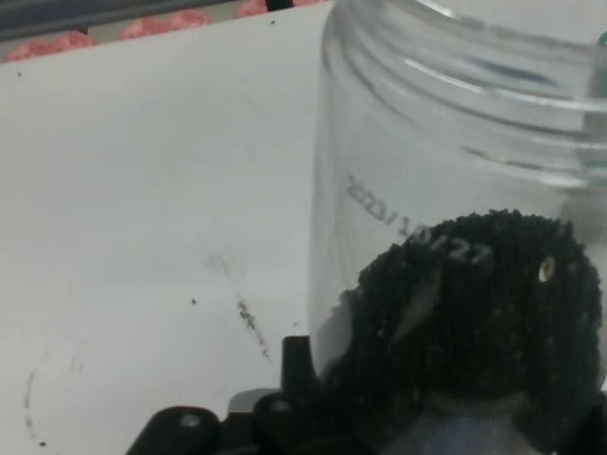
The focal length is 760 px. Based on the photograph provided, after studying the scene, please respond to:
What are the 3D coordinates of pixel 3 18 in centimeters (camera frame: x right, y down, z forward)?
(-30.6, -21.3, 77.8)

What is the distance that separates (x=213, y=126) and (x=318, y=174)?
94mm

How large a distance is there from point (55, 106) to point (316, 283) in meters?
0.260

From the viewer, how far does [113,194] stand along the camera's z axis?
0.472 metres

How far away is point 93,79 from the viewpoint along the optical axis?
55.6 centimetres

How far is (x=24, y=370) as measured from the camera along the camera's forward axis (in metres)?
0.393

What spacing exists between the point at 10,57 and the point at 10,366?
0.503 metres

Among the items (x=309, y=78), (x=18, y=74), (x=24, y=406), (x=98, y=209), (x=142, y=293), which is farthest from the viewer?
(x=18, y=74)

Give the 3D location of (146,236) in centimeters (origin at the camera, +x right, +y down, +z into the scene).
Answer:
(-9.2, 0.6, 44.3)

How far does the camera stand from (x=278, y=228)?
0.432 m

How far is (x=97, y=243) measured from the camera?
1.465 feet

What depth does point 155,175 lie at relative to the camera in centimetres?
47.8

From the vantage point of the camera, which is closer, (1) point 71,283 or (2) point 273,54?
(1) point 71,283

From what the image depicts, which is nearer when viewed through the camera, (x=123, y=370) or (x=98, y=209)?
(x=123, y=370)

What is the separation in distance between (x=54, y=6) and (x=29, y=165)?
336mm

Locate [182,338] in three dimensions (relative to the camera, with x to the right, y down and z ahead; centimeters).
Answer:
(-6.2, 5.8, 39.1)

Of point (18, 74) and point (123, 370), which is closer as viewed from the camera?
point (123, 370)

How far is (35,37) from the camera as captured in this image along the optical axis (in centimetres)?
79.9

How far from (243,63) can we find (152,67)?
68 mm

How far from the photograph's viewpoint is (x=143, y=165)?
1.593 ft

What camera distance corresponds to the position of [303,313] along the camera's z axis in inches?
15.35

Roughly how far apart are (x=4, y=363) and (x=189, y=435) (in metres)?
0.306

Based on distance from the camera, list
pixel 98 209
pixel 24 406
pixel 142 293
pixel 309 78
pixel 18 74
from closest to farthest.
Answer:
pixel 24 406, pixel 142 293, pixel 98 209, pixel 309 78, pixel 18 74
